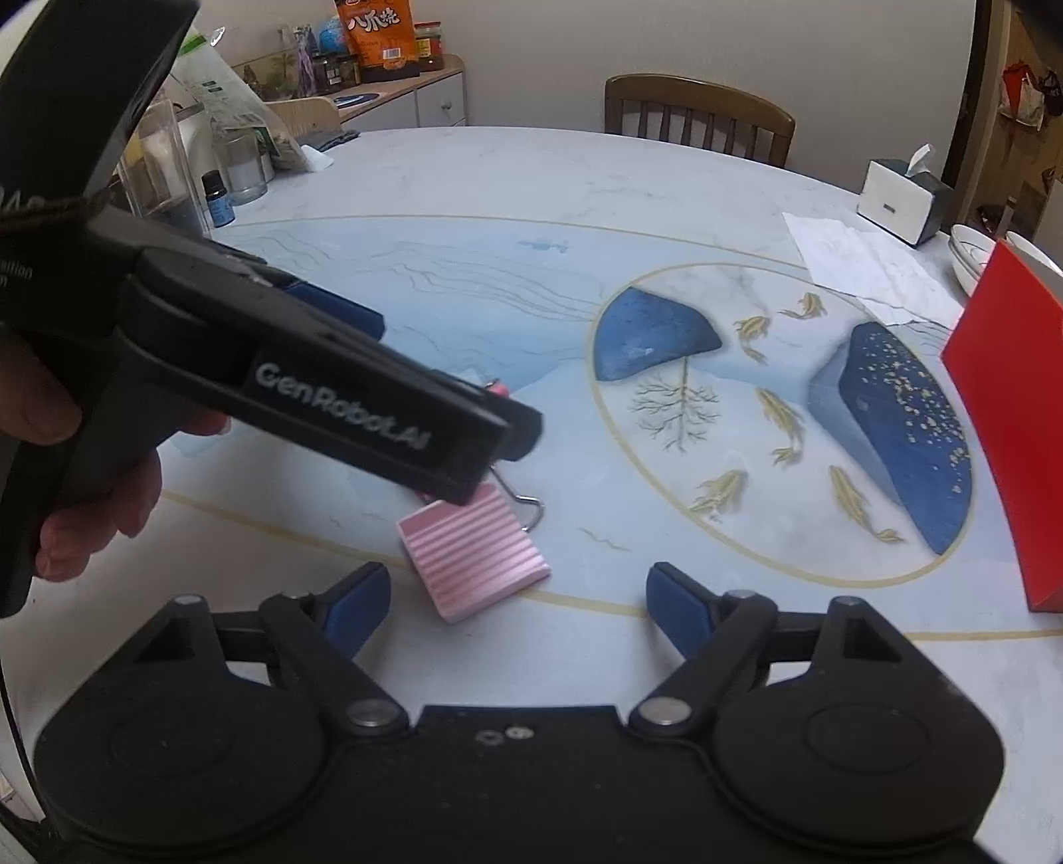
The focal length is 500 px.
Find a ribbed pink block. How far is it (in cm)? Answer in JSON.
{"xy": [474, 556], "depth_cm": 17.3}
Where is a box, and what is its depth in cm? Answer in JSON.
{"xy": [902, 205], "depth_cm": 36.9}
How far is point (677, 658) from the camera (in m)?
0.15
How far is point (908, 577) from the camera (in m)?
0.16
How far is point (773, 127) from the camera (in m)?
0.82
